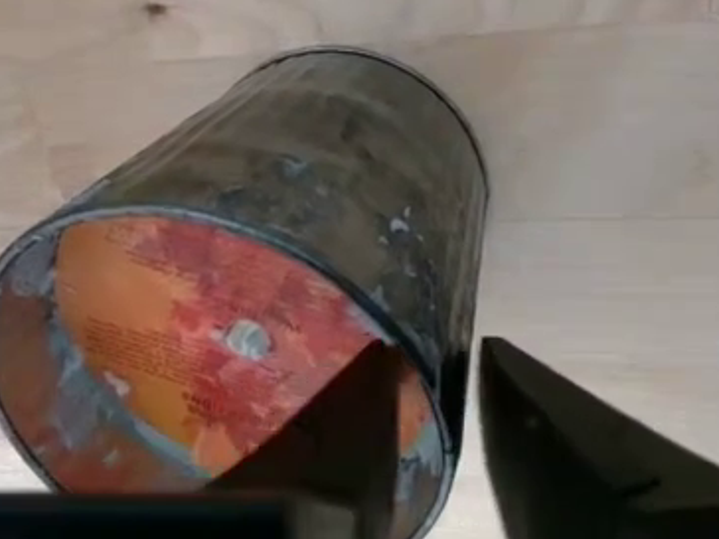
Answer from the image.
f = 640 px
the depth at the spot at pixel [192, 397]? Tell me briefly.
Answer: It's 13.0 cm away.
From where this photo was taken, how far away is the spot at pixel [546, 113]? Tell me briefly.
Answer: I'd say 15.3 cm.
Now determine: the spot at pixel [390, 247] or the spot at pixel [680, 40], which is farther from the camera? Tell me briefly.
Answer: The spot at pixel [680, 40] is farther.
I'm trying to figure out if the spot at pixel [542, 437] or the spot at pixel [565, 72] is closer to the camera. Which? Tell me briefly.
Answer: The spot at pixel [542, 437] is in front.
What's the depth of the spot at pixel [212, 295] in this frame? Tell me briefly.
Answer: Approximately 12.0 cm.
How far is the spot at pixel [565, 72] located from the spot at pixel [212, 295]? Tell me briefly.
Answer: Around 9.5 cm, point to point.
